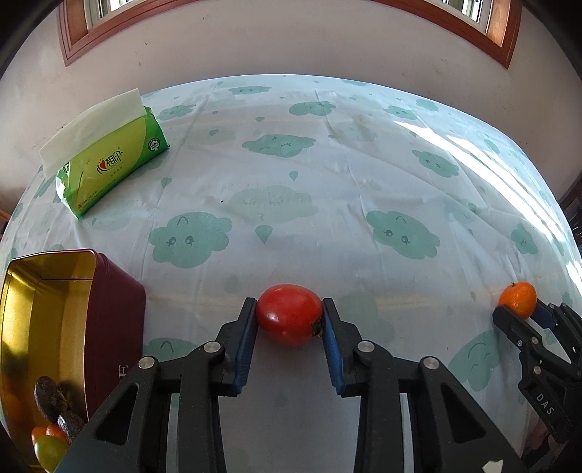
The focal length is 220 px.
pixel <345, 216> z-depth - 164 mm
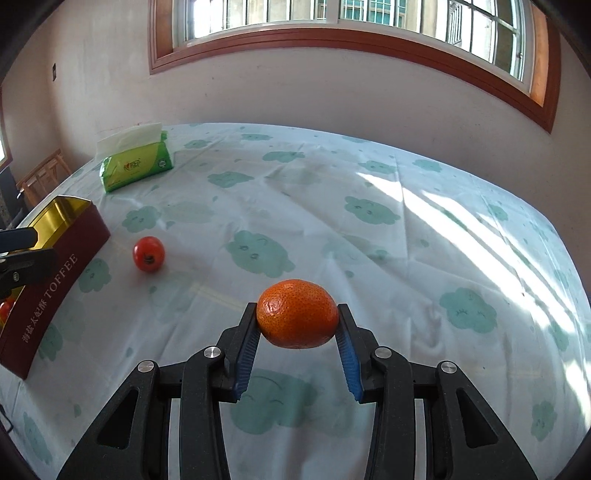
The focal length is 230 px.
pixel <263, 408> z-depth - 112 mm
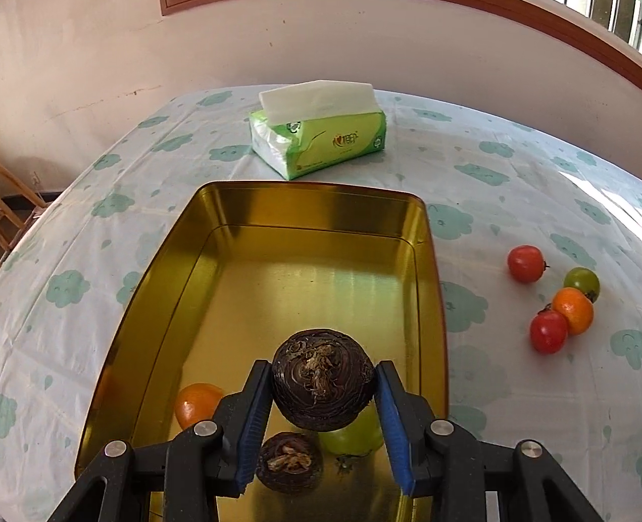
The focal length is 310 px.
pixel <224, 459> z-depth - 64 mm
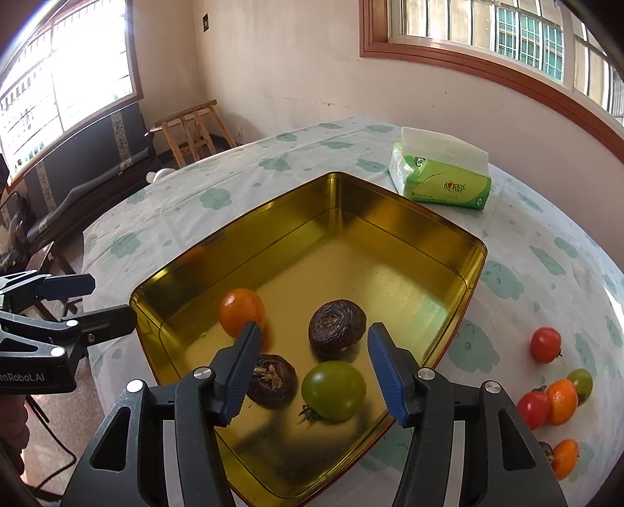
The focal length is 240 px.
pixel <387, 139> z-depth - 467 mm
